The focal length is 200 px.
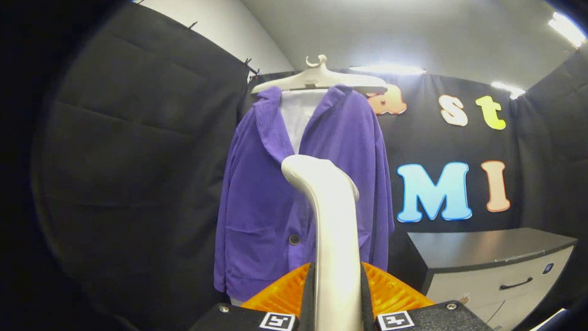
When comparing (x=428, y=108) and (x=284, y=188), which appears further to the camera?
(x=428, y=108)

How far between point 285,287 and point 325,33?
3056 mm

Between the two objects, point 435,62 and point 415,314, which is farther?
point 435,62

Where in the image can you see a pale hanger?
[317,77]

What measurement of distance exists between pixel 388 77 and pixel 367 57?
2.026m

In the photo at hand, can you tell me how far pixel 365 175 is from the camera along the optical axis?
373 millimetres

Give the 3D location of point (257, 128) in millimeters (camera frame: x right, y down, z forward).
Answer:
(-78, -89, 417)

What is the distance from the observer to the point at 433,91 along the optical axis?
897mm

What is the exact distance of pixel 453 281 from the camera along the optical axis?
228mm

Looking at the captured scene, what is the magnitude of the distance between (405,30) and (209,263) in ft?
10.444

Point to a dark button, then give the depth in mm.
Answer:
(294, 239), 350 mm

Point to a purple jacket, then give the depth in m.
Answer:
(262, 192), 0.416 m

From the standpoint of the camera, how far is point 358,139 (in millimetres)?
395

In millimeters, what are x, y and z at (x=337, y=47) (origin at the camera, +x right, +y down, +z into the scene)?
(520, -2006, 2479)

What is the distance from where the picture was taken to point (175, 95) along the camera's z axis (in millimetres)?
827

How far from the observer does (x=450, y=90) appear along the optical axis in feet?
2.811

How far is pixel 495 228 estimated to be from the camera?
1.761 feet

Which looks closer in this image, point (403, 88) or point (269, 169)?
point (269, 169)

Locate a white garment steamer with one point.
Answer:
(330, 242)

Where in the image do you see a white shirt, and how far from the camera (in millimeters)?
[298,112], 476 millimeters

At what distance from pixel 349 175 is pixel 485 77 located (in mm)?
3512

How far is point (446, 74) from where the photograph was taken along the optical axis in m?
2.213

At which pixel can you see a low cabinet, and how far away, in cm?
(491, 266), 19.8 cm
